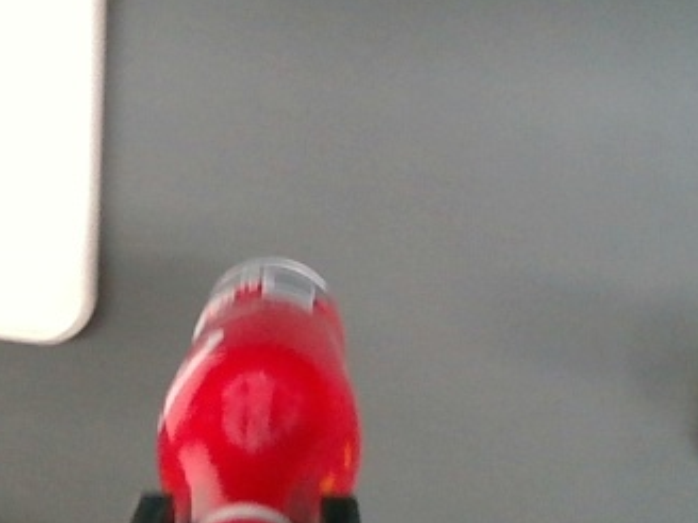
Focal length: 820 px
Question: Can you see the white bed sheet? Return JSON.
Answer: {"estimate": false}

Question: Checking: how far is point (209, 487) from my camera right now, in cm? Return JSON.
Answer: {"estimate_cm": 16.0}

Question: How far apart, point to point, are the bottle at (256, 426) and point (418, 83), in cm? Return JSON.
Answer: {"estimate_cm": 35.5}

